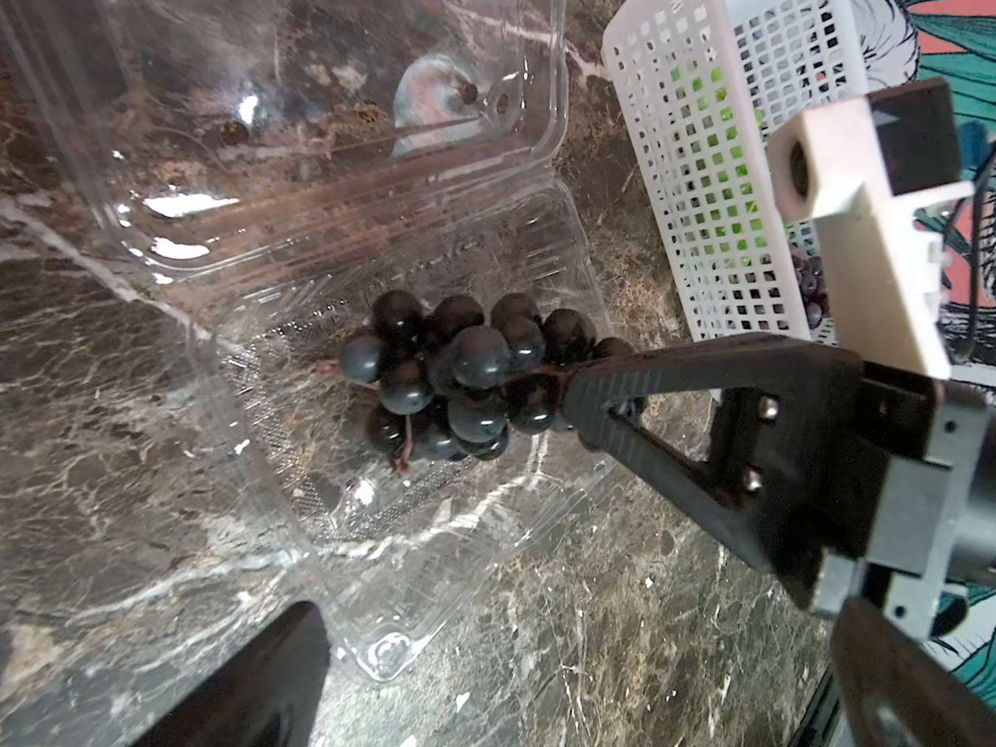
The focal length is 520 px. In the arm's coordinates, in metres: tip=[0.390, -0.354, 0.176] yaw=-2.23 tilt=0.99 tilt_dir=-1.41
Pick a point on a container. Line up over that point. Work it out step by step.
Container: pixel (291, 65)
Going straight down, the gripper lands at: (286, 529)
Offset right in the picture ≈ -0.017 m
Offset up in the picture ≈ 0.177 m
Picture right, in the arm's axes = (cos(yaw), sin(yaw)) = (cos(-2.23), sin(-2.23)) = (-0.612, -0.790)
Picture up, in the arm's axes = (-sin(yaw), cos(yaw)) = (0.790, -0.612)
Move = offset right * picture right + offset up * picture up = -0.017 * (-0.612, -0.790) + 0.177 * (0.790, -0.612) = (0.150, -0.095) m
Target = tip + move = (0.390, -0.354) + (0.150, -0.095) = (0.540, -0.449) m
Length of the move = sqrt(0.150^2 + (-0.095)^2) = 0.178 m
Lined up already (within 0.02 m)? 0.178 >= 0.02, so no
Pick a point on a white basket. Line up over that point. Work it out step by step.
White basket: pixel (728, 39)
Going straight down, the gripper lands at: (286, 529)
Offset right in the picture ≈ 0.158 m
Offset up in the picture ≈ 0.226 m
Picture right, in the arm's axes = (cos(yaw), sin(yaw)) = (cos(-2.23), sin(-2.23)) = (-0.612, -0.790)
Picture up, in the arm's axes = (-sin(yaw), cos(yaw)) = (0.790, -0.612)
Move = offset right * picture right + offset up * picture up = 0.158 * (-0.612, -0.790) + 0.226 * (0.790, -0.612) = (0.082, -0.263) m
Target = tip + move = (0.390, -0.354) + (0.082, -0.263) = (0.472, -0.617) m
Length of the move = sqrt(0.082^2 + (-0.263)^2) = 0.275 m
Lined up already (within 0.02 m)? 0.275 >= 0.02, so no
